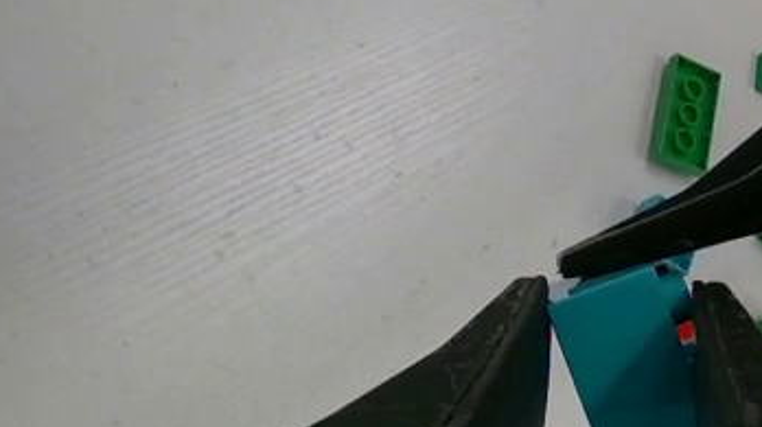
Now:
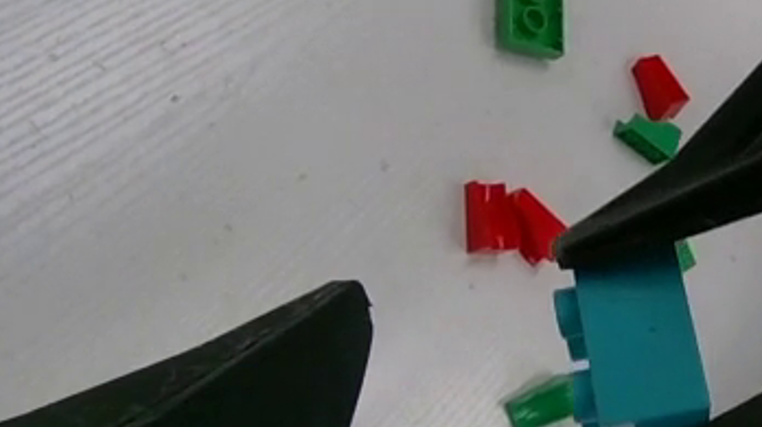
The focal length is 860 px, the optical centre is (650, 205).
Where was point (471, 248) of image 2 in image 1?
hidden
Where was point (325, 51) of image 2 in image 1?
[516, 145]
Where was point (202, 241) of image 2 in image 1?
[403, 290]
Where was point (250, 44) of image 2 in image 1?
[460, 136]
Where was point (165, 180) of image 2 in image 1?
[382, 238]
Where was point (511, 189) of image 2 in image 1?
hidden
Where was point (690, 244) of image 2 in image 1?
out of view
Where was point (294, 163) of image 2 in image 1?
[481, 234]
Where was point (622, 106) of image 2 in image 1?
hidden
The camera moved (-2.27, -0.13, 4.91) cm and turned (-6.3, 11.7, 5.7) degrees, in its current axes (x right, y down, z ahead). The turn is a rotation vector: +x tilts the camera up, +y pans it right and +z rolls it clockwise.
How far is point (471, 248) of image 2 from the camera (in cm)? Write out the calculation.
Match in image 1: hidden, so can't triangulate
Depth by eye ≈ 37.6 cm
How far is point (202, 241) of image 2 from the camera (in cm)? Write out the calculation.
Match in image 1: (403, 290)
Lens distortion: small
With the camera's turn undone = (403, 290) rotated by (6.3, -11.7, -5.7) degrees = (207, 233)
Shift in y = 233 − 241 = -8 px, too small to triangulate
Depth by eye ≈ 30.7 cm
